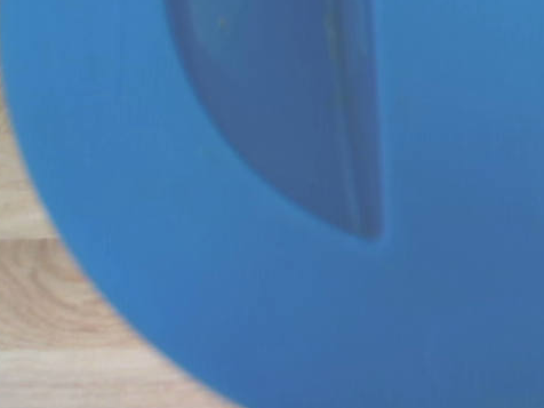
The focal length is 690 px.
Please tell me the depth of the surface at (39, 229) as seen from the camera.
Options: 0.689 metres | 0.341 metres | 0.168 metres
0.341 metres

what is distance of the surface at (97, 402) to the camera
Options: 0.332 metres | 0.151 metres | 0.224 metres | 0.102 metres
0.332 metres

What's the camera depth reading for the surface at (79, 378)?
Options: 0.191 metres | 0.333 metres
0.333 metres

Find the distance between the surface at (87, 318) and the camera.
Options: 0.336 metres | 0.594 metres
0.336 metres

Checking: how far is the surface at (196, 404) from my camera right now?
Options: 0.331 metres | 0.542 metres | 0.889 metres
0.331 metres

Quick one: depth of the surface at (42, 272)?
Options: 0.187 metres | 0.339 metres
0.339 metres

How much distance separates the camera from the surface at (198, 404)?
Options: 0.331 metres | 0.469 metres | 0.666 metres
0.331 metres

